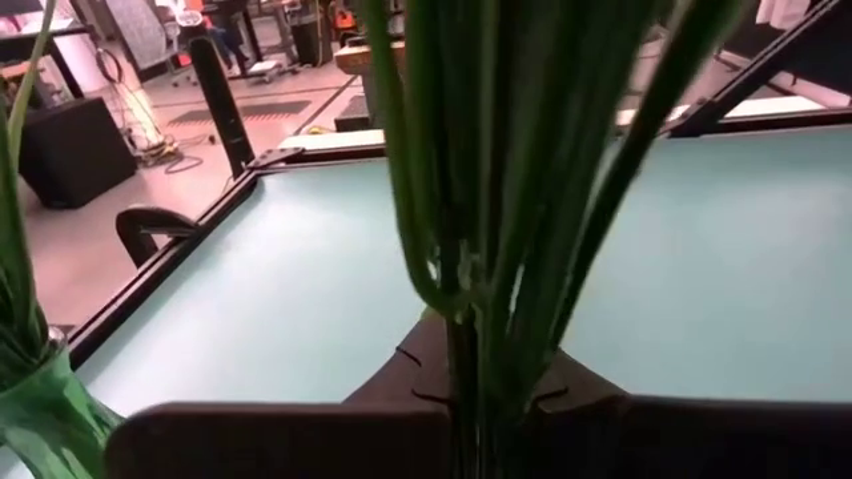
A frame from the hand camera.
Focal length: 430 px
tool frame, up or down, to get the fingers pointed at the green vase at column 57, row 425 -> down
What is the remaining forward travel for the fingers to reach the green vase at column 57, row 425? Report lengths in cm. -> 2.1
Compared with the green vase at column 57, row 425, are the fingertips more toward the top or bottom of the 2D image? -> top
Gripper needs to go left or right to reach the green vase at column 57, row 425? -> left
